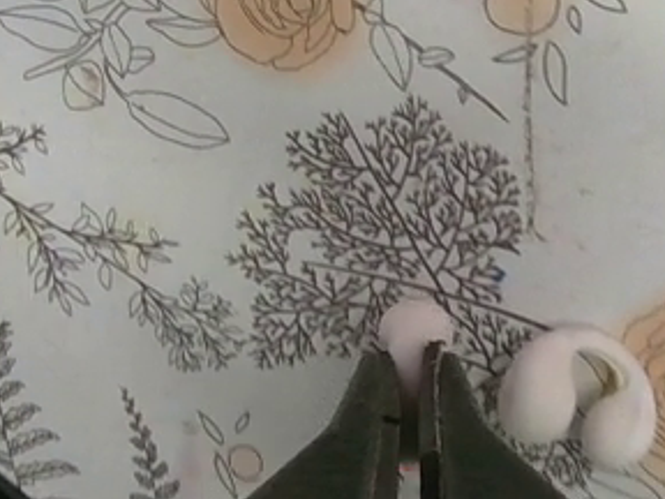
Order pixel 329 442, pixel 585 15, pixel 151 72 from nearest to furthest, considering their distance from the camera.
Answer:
pixel 329 442, pixel 585 15, pixel 151 72

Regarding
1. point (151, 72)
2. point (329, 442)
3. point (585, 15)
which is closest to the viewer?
point (329, 442)

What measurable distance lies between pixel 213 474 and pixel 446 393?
7.8cm

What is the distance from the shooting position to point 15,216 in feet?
0.602

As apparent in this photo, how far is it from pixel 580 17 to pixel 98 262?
101mm

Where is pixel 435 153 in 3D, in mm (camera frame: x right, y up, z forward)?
(19, 17, 161)

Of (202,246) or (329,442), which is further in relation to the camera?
(202,246)

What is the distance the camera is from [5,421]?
19.3 centimetres

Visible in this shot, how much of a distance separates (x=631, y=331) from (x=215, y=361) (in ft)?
0.260

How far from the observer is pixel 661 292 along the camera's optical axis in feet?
0.512

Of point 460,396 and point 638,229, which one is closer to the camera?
point 460,396

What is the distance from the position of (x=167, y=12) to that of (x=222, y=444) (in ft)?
0.273

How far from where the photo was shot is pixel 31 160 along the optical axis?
7.10 inches

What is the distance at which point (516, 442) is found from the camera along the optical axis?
168 mm

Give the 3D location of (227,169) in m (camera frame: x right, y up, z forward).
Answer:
(-0.019, 0.015, 0.171)

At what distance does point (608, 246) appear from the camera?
15.7cm

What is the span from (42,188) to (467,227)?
0.082 metres

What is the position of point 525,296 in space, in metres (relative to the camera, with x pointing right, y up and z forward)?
(0.035, -0.009, 0.162)

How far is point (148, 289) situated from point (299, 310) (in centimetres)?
3.0

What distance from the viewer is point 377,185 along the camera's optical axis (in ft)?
0.541

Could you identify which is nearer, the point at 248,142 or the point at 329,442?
the point at 329,442

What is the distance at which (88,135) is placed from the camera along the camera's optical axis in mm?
177

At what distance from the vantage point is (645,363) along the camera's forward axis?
15.9 centimetres
